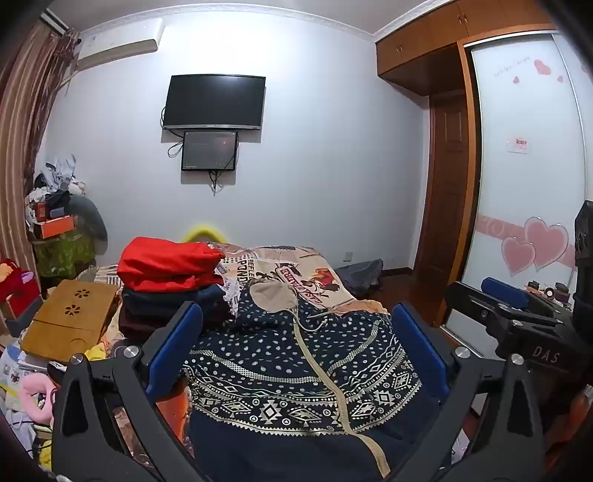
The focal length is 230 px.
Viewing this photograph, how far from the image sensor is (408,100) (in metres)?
1.89

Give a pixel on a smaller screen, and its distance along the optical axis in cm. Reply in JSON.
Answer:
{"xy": [210, 151], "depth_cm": 142.6}

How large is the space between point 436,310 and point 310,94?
2128 millimetres

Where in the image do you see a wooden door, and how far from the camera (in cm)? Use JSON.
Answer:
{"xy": [449, 178], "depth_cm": 182.7}

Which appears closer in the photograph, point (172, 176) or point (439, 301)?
point (172, 176)

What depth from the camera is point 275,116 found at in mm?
1568

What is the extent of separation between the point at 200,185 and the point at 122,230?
0.75 meters

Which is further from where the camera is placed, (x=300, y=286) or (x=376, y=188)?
(x=376, y=188)

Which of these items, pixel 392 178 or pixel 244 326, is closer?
pixel 244 326

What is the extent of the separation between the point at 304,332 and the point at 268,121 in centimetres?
154.8

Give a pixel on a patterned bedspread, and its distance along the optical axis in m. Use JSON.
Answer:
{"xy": [297, 267], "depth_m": 0.994}

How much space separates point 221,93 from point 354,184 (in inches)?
52.88

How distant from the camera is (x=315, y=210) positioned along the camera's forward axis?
1879mm

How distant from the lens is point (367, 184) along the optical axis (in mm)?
1976

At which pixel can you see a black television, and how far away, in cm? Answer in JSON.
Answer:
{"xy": [215, 102], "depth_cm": 133.9}

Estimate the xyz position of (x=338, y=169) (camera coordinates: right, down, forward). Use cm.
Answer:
(35.0, -59.7, 184.7)

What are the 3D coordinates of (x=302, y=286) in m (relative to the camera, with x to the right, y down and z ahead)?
(0.023, 0.182, 0.884)

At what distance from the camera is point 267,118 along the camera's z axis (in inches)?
61.20

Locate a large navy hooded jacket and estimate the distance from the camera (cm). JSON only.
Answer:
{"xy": [297, 371], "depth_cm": 37.3}

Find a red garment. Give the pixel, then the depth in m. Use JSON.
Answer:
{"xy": [167, 265], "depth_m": 0.422}

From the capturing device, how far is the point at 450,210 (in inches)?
72.28

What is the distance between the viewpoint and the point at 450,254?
6.028 feet

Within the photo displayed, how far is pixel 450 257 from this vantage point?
1837 millimetres
